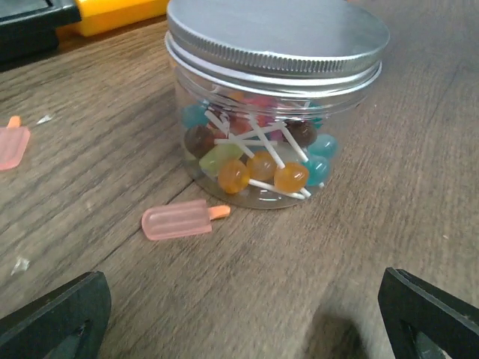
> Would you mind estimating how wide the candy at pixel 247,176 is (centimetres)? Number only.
1.4
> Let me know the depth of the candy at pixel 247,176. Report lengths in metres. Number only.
0.123
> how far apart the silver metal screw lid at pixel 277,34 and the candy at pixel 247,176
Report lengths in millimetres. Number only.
54
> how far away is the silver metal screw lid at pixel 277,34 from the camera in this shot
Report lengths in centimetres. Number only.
9.6
